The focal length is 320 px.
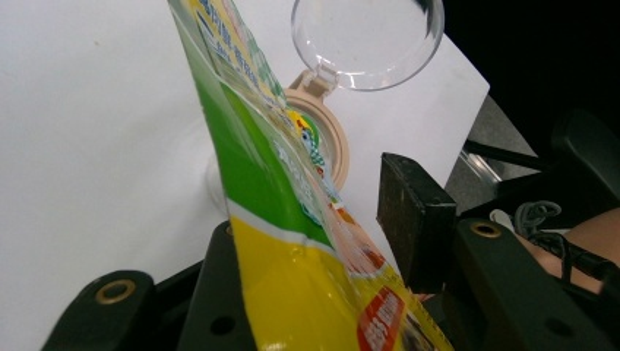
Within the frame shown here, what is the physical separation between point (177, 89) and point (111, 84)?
0.156ft

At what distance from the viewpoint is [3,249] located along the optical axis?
196 millimetres

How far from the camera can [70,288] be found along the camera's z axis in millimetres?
206

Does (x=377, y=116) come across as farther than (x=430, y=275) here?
Yes

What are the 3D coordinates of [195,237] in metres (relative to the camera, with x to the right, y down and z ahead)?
(-0.089, 0.048, 0.246)

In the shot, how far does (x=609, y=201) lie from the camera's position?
350mm

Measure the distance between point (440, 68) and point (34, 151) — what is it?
433mm

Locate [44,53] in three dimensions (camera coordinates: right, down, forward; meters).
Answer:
(-0.193, -0.089, 0.229)

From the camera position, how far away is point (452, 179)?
53.39 inches

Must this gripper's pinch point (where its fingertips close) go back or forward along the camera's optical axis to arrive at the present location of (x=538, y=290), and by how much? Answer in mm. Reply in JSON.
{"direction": "back", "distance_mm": 55}

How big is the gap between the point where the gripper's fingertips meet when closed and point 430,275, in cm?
4.3

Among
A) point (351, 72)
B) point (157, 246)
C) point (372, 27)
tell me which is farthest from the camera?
point (157, 246)

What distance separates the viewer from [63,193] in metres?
0.21

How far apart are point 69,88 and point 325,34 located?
19.2 cm

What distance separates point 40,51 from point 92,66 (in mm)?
32

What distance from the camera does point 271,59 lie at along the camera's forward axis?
31.1 cm

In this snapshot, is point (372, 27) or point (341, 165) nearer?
point (372, 27)

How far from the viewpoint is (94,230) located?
21.8 cm

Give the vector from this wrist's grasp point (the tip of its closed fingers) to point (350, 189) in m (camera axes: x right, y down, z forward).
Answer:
(0.030, 0.012, 0.206)

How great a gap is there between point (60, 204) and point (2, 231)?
0.03m

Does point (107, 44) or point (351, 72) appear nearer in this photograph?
point (351, 72)

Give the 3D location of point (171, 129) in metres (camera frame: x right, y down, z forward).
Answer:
(-0.112, -0.037, 0.256)

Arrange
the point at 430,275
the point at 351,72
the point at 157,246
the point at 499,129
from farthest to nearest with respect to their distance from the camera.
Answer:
1. the point at 499,129
2. the point at 157,246
3. the point at 351,72
4. the point at 430,275

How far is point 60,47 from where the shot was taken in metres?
0.23

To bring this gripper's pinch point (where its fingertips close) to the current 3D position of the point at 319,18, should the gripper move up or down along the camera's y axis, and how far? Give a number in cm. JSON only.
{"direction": "up", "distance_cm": 8.9}

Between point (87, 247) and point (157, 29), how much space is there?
0.601ft

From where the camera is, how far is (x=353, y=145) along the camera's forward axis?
1.085 feet
